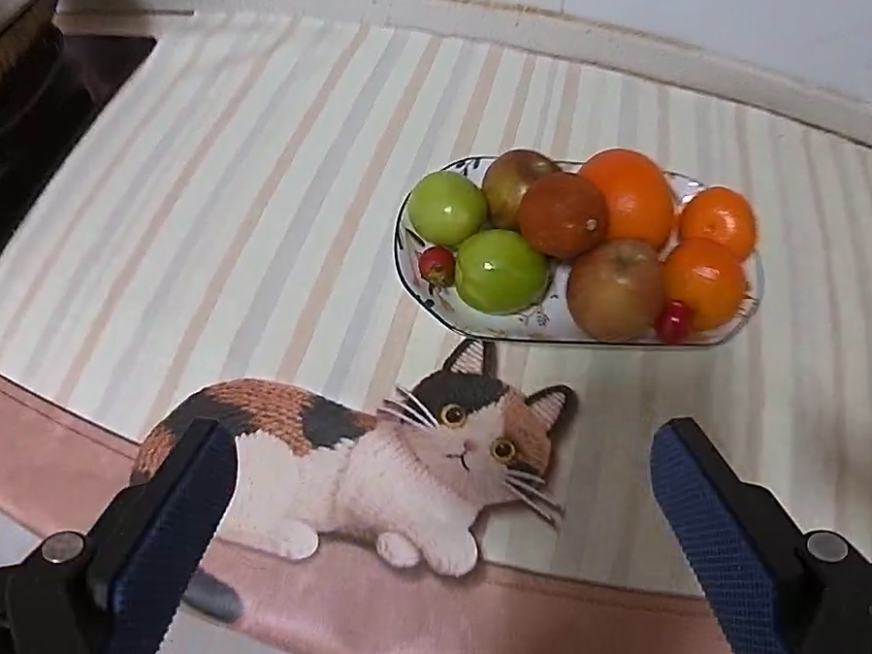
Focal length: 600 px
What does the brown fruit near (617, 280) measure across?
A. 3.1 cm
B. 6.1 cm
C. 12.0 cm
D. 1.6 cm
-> B.
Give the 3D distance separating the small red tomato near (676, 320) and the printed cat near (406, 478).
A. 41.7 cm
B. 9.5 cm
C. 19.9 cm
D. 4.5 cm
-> C.
